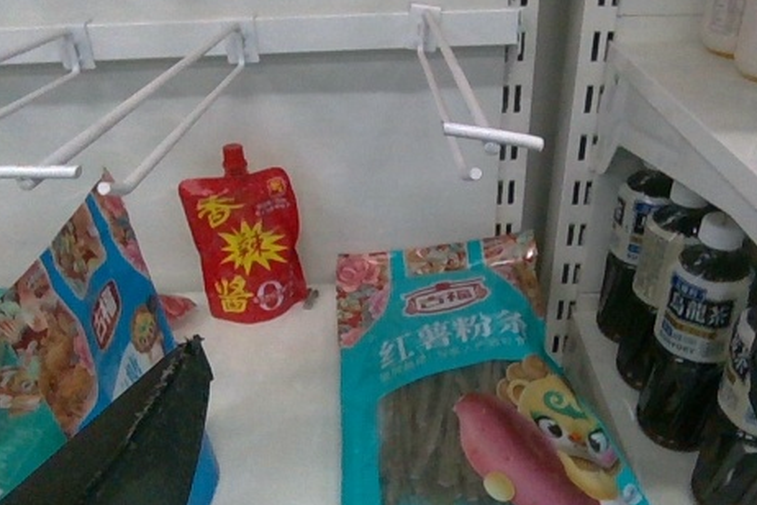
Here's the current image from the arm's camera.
Let me know the depth of the teal snack bag at (x=490, y=484). Use centimetres.
Answer: 41.6 cm
Which way, up or down in the wrist camera picture, should the jaws move so they point straight at the teal snack bag at (x=490, y=484)?
Answer: down
Should the end effector go left or right so it's aligned with the teal snack bag at (x=490, y=484)?
Answer: right
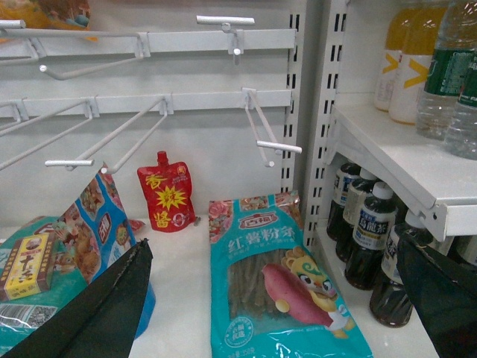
Let me know the depth of the teal snack bag at (x=279, y=306). Use centimetres.
Answer: 41.7 cm
Which way, up or down in the wrist camera picture, should the jaws move so they point straight at the teal snack bag at (x=279, y=306)?
Answer: down
Should the end effector go left or right so it's aligned with the teal snack bag at (x=279, y=306)?
Answer: right
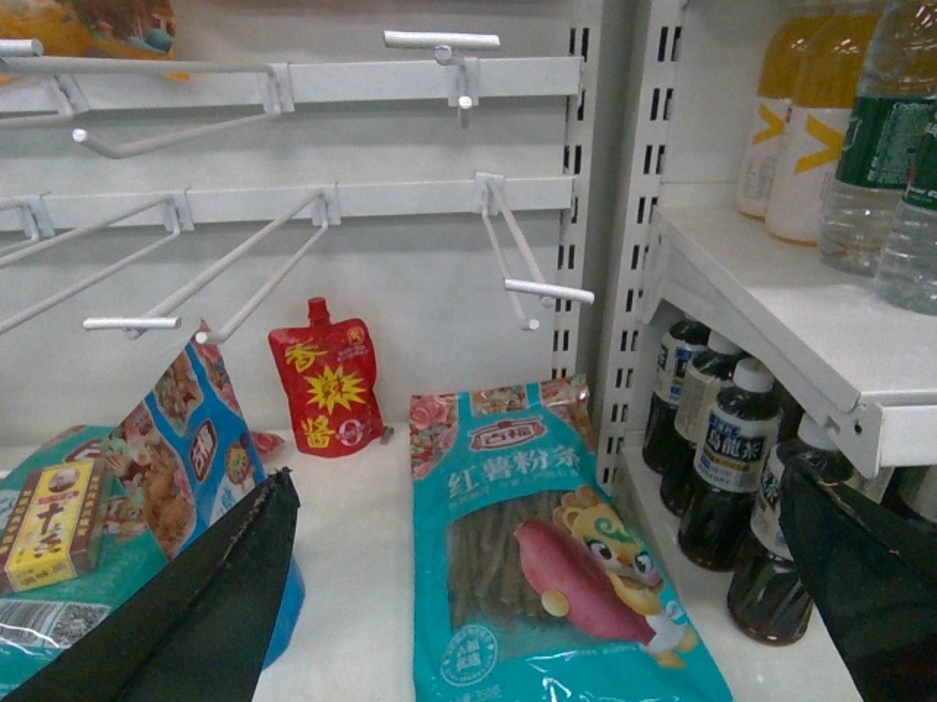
Let me know the depth of the teal snack bag at (x=548, y=603). Use centimetres.
Answer: 41.5 cm
Which way, up or down in the wrist camera picture, should the jaws move so they point straight at the teal snack bag at (x=548, y=603)?
Answer: down
Should the end effector go left or right so it's aligned with the teal snack bag at (x=548, y=603)?
Answer: right
